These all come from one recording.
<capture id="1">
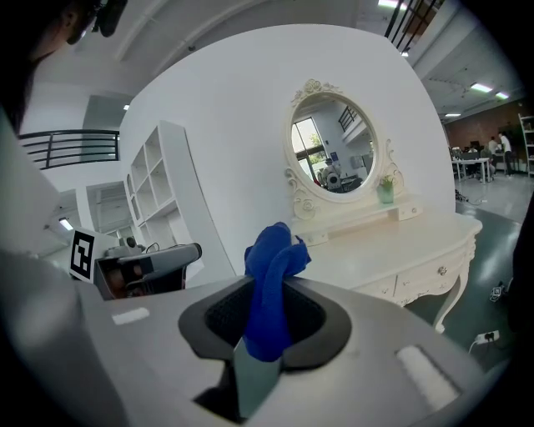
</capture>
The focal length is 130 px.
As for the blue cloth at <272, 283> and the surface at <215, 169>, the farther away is the surface at <215, 169>.
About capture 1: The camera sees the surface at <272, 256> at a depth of 11 cm.
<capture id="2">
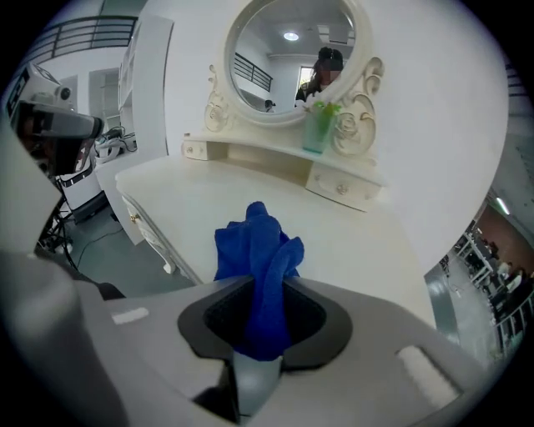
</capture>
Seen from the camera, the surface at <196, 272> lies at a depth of 12 cm.
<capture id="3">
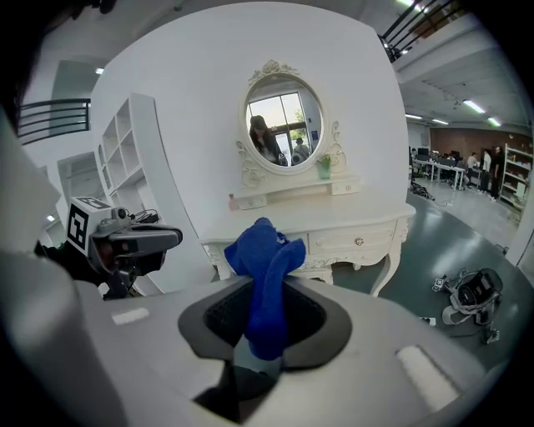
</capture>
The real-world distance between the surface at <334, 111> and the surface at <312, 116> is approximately 14 cm.
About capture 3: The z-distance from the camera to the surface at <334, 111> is 55 cm.
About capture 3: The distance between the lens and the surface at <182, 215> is 101 cm.
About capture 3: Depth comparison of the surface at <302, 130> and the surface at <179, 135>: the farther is the surface at <179, 135>.
